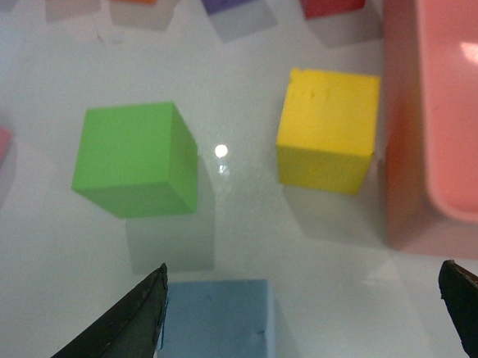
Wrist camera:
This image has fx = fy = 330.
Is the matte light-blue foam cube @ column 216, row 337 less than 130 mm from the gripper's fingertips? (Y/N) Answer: Y.
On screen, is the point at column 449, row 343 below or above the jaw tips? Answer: Below.
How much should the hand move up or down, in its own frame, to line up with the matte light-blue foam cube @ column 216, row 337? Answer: 72 mm down.
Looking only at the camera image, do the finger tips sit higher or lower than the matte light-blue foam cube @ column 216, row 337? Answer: Higher.
